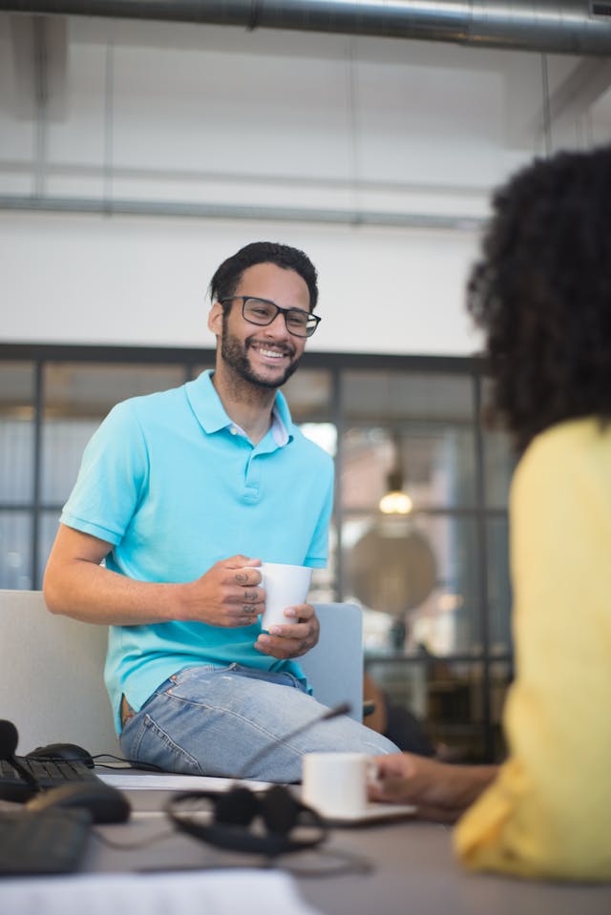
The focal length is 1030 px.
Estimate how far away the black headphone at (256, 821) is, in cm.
88.9
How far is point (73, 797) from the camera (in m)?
1.005
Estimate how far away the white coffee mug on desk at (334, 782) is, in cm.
102.1
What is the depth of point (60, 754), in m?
1.512
